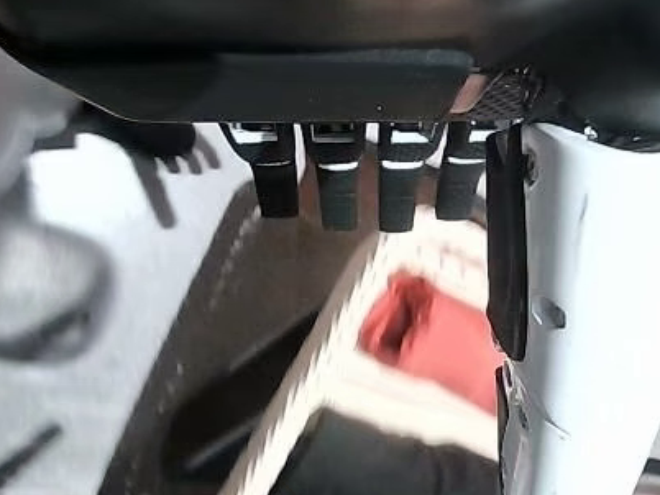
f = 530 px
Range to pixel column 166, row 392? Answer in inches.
25.4 in.

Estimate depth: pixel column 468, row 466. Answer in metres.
It's roughly 0.414 m from the lens.

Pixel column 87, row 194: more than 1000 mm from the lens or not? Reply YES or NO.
NO.

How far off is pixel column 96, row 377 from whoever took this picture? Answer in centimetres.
That's 60.5 cm.

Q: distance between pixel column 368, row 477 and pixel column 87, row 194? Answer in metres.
The distance is about 0.404 m.

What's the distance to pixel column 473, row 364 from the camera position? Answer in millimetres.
Somewhere near 349 mm.

